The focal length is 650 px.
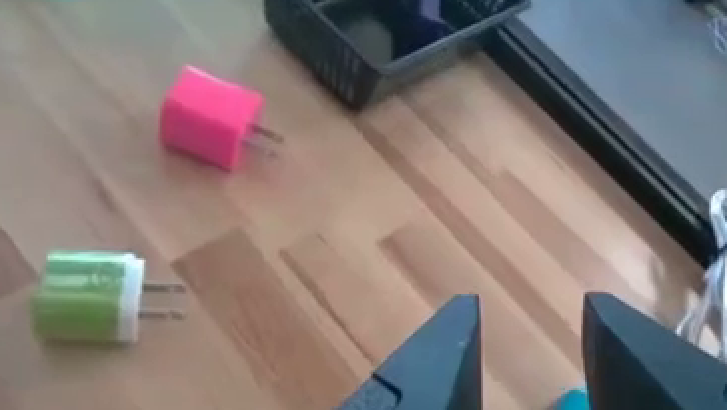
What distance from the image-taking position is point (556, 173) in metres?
0.423

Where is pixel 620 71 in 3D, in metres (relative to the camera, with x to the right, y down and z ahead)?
(0.830, -0.435, 1.986)

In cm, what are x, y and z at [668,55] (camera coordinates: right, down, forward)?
(107.4, -53.3, 213.8)

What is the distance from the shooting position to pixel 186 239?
322mm

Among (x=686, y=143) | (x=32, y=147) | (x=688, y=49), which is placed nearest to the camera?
(x=32, y=147)

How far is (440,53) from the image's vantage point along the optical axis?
0.384 meters

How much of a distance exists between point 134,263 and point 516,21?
31.9cm

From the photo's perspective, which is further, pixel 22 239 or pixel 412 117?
pixel 412 117

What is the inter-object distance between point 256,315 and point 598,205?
0.779 feet

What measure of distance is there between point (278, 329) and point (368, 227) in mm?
77

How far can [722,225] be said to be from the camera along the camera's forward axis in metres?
0.392

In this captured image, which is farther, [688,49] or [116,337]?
[688,49]

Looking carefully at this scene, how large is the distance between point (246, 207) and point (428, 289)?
0.102 metres

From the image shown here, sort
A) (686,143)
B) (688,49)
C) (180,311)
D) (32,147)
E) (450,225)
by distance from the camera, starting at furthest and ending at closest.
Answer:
(688,49)
(686,143)
(450,225)
(32,147)
(180,311)

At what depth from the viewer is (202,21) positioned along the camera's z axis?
1.344ft

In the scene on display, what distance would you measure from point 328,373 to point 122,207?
0.122m

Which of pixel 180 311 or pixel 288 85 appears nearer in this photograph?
pixel 180 311

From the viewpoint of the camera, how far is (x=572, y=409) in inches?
12.07

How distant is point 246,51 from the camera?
0.405m

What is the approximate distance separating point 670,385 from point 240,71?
1.171 feet

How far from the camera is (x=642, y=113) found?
188.1cm

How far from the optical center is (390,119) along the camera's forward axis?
1.338 feet

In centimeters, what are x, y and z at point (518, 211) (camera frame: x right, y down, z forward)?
(9.7, 0.4, 39.3)
